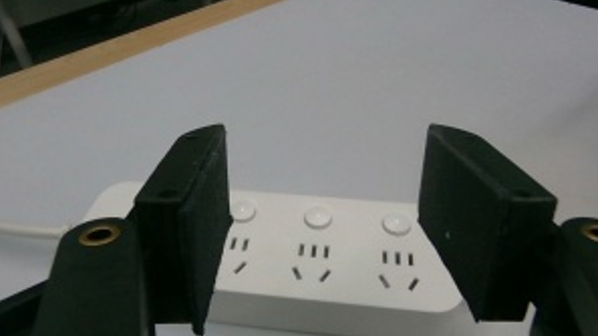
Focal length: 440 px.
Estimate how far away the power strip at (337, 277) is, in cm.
23.3
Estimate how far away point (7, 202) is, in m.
0.299
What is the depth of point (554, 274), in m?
0.077
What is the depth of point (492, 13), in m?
0.517
